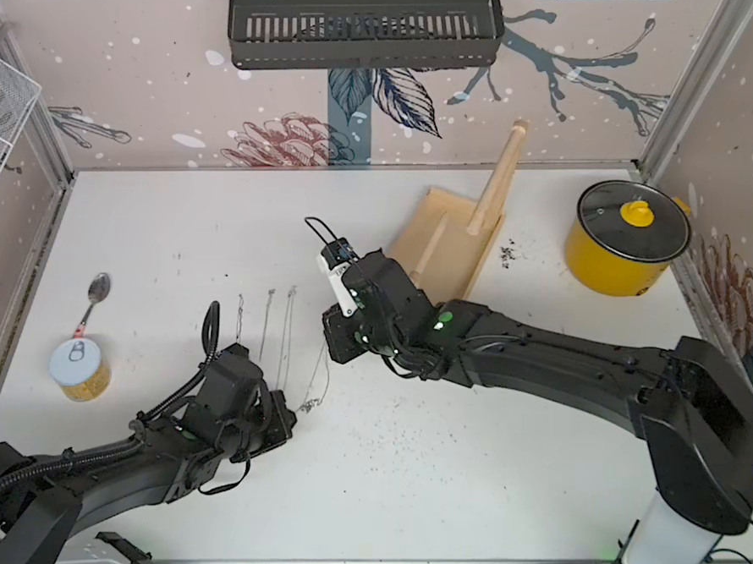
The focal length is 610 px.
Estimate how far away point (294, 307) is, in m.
1.033
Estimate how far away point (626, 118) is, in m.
1.195
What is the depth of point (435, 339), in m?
0.640
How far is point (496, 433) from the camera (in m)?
0.893
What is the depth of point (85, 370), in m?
0.907
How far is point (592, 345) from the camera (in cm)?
54.2
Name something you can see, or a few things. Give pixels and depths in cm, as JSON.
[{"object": "black hanging wire basket", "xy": [328, 22], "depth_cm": 106.9}, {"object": "yellow pot with black lid", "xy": [625, 234], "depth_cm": 97.1}, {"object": "metal spoon", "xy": [99, 287], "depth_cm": 103.5}, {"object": "yellow can with white lid", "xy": [76, 365], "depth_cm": 90.7}]
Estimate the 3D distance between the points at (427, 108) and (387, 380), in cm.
52.7
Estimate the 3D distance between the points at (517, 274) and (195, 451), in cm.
65.3
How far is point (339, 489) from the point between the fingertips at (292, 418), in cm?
11.7
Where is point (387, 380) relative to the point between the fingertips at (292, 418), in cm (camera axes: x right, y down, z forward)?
14.3, -4.3, 4.6
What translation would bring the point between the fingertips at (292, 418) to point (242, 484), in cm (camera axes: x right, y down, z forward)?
-5.4, 3.5, -14.3
